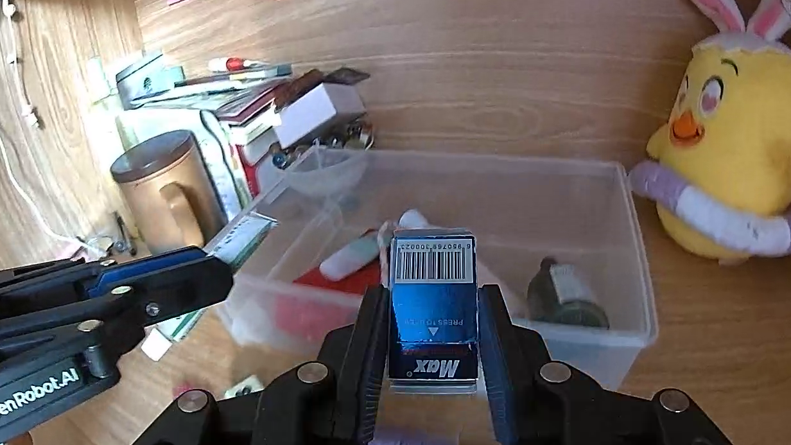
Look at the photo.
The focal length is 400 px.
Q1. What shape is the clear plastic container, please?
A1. It is a roughly rectangular, open-topped bin.

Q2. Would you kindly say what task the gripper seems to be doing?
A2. It seems to be holding a small blue and black package near a clear bin, perhaps to put it in or having just taken it out.

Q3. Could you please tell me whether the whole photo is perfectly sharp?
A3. No, the picture looks somewhat soft and grainy, and some areas are a little blurry.

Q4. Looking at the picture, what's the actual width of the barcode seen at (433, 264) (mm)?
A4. ~13 mm

